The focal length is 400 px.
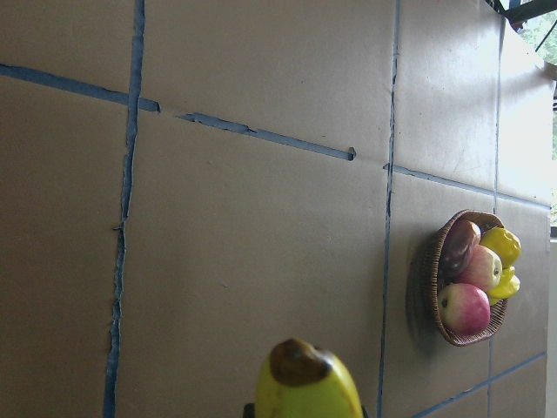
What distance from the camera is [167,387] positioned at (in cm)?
37.3

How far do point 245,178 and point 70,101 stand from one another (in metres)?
0.180

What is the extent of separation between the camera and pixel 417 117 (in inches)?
26.03

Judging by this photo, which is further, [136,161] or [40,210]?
[136,161]

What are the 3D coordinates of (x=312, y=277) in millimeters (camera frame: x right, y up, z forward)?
(42, -81, 499)

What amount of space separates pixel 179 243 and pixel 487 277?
52.7 centimetres

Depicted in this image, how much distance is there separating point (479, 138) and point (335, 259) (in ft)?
1.603

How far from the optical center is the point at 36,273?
0.995ft

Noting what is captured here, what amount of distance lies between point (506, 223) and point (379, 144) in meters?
0.507

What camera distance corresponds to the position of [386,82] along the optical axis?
60.5 centimetres

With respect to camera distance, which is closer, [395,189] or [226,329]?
[226,329]

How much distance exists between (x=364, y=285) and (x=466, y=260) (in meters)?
0.194

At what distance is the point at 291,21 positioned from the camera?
1.566 ft

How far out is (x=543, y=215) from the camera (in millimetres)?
1089

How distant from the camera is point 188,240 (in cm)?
38.8

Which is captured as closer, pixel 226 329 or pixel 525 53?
pixel 226 329

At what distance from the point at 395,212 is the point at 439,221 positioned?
140 millimetres

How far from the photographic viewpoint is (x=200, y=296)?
1.300 feet

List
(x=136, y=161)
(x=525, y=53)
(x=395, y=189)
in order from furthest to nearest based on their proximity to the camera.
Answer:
(x=525, y=53), (x=395, y=189), (x=136, y=161)

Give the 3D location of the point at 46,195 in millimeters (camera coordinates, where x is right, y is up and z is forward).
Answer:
(-177, 12, 308)

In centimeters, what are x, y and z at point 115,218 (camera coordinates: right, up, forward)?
(-13.8, -0.6, 34.2)

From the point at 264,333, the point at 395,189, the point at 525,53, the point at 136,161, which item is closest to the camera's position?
the point at 136,161

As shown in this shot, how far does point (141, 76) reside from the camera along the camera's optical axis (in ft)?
1.172
